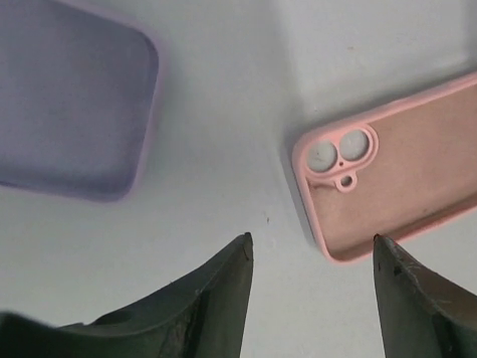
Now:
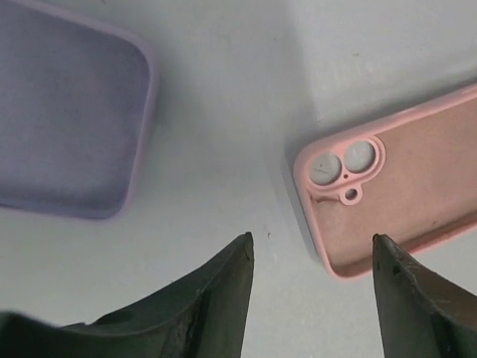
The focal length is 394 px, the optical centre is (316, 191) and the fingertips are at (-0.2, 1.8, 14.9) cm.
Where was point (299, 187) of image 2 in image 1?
[297, 174]
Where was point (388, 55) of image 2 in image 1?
[380, 49]
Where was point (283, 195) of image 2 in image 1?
[281, 181]
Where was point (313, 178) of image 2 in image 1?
[310, 165]
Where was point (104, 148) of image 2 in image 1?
[114, 133]
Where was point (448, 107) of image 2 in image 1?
[436, 97]
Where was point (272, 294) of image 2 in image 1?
[271, 279]
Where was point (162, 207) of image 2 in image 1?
[167, 191]
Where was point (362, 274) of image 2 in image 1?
[357, 258]
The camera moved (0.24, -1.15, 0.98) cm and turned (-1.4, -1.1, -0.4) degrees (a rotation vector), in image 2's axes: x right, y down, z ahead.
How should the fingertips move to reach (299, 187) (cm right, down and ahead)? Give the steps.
In image 1: (297, 174)
Lens distortion: small
Corrected for the turn = (297, 174) rotated by (1.4, 1.1, 0.4) degrees = (305, 164)
Shift in y = 164 - 187 = -23 px
Pixels from centre = 164 - 191 = -27 px
Depth = (focal length · move down - pixels from centre · move ahead) / shift = (394 · (-1.15) - (-27) · 0.98) / (-23) = (-453.1 - (-26.46)) / (-23) = -426.64 / (-23) = 18.5 cm
Right of the camera = (x - centre x) · depth / focal length = (299 - 316) · 18.5 / 394 = -0.8 cm
Down from the camera = (y - centre y) · depth / focal length = (187 - 191) · 18.5 / 394 = -0.2 cm
From the fingertips = (right, down, depth) - fingertips = (-0.8, -0.2, 18.5) - (-0.2, 1.8, 14.9) = (-0.6, -2.0, 3.6) cm
Would the fingertips close on that exact spot? no
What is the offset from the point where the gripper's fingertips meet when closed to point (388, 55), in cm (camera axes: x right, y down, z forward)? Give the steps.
In image 1: (380, 49)
Lens distortion: small
Corrected for the turn = (380, 49) rotated by (1.4, 1.1, 0.4) degrees = (389, 38)
Shift in y = 38 - 55 = -17 px
Pixels from centre = 38 - 191 = -153 px
Depth = (focal length · move down - pixels from centre · move ahead) / shift = (394 · (-1.15) - (-153) · 0.98) / (-17) = (-453.1 - (-149.94)) / (-17) = -303.16 / (-17) = 17.8 cm
Right of the camera = (x - centre x) · depth / focal length = (388 - 316) · 17.8 / 394 = 3.3 cm
Down from the camera = (y - centre y) · depth / focal length = (55 - 191) · 17.8 / 394 = -6.1 cm
From the fingertips = (right, down, depth) - fingertips = (3.3, -6.1, 17.8) - (-0.2, 1.8, 14.9) = (3.5, -7.9, 2.9) cm
Would the fingertips close on that exact spot? no
